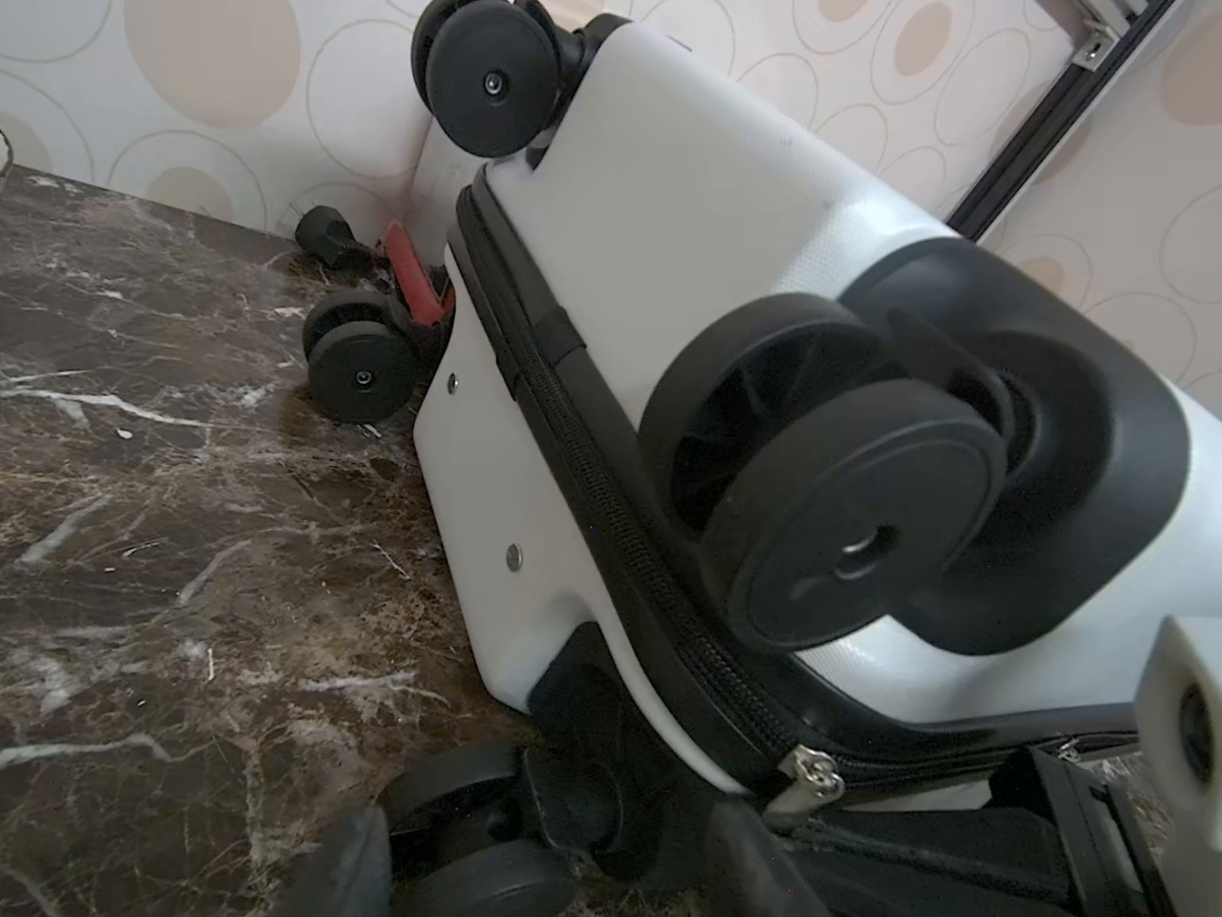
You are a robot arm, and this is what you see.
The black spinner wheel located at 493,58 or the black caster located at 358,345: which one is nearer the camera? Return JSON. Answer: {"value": "black spinner wheel"}
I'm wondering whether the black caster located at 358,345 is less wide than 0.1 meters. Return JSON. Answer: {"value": true}
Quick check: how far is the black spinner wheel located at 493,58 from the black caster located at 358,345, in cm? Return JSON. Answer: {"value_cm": 14.1}
